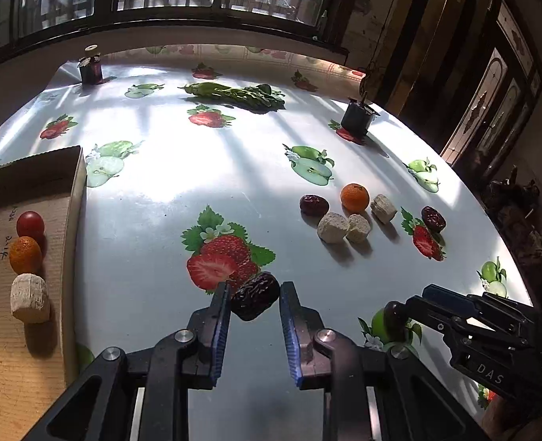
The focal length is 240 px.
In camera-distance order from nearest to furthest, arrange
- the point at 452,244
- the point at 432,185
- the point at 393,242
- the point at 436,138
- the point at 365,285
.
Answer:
the point at 365,285, the point at 393,242, the point at 452,244, the point at 432,185, the point at 436,138

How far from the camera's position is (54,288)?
129mm

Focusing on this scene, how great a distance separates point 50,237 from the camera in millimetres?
153

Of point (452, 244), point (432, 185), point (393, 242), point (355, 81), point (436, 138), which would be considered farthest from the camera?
point (436, 138)

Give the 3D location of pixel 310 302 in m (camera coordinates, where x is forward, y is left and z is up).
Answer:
(0.188, -0.032, -0.066)

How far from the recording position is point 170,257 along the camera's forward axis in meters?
0.182

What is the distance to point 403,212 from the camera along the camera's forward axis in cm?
30.9

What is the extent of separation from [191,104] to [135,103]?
0.104m

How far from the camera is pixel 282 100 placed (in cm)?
43.9

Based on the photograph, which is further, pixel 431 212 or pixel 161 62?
pixel 161 62

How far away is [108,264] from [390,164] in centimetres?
44.7

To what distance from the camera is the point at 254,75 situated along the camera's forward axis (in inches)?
21.83

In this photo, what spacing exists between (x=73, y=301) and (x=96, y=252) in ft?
0.160

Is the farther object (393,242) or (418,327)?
(393,242)

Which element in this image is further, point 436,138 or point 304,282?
point 436,138

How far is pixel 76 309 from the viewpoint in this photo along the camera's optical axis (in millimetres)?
129

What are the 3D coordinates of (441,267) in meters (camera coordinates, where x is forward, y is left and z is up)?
(0.258, -0.224, -0.060)

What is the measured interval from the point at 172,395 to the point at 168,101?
436 millimetres

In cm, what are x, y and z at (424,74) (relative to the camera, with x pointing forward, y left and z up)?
(96.5, -86.1, 80.3)

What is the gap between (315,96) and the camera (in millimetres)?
557

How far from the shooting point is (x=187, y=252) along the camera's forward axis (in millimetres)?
190

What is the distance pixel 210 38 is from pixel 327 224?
1179 mm

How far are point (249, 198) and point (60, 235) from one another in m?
0.192
